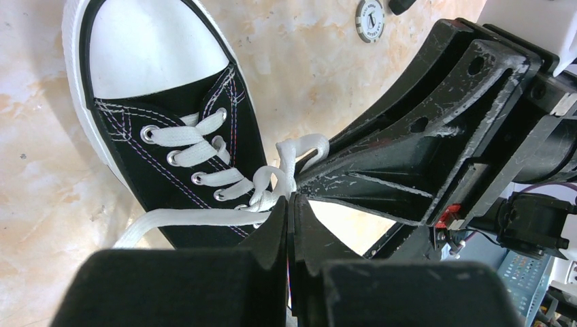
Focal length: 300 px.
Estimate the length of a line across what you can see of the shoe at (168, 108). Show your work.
Real size ≈ 8.9 cm
Edges: (108, 165), (231, 50)
Apparent size = sqrt((231 - 108)^2 + (165 - 50)^2) = 168 px
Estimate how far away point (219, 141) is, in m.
0.170
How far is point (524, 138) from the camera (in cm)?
12.6
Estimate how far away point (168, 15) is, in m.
0.135
